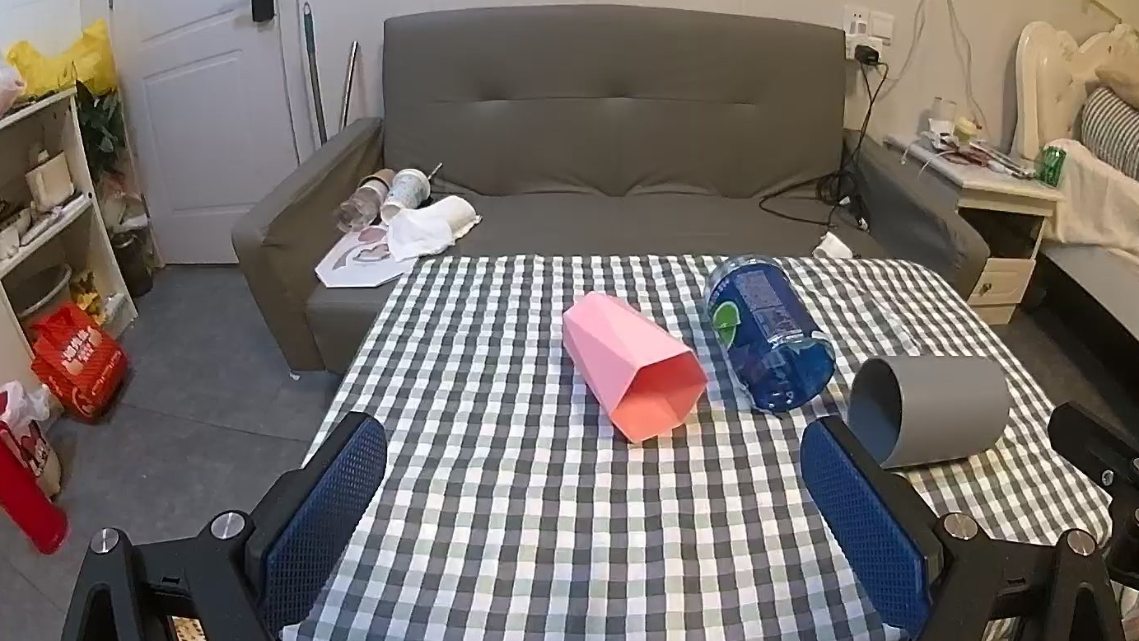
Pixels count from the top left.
**Question:** Does the pink faceted cup @ 635,366 have a width smaller than 2.7 cm? Return a boolean.
**Answer:** False

**Question:** Hey, the place where the pink faceted cup @ 635,366 is: how would the blue bottle @ 767,333 have to move to get there, in the camera's left/right, up/down and forward/back?
**Answer:** Left 8.5 cm / down 1.4 cm / back 2.6 cm

**Question:** Which horizontal direction does the pink faceted cup @ 635,366 take toward the grey cup @ 927,409 in this image, right or left?
**Answer:** Right

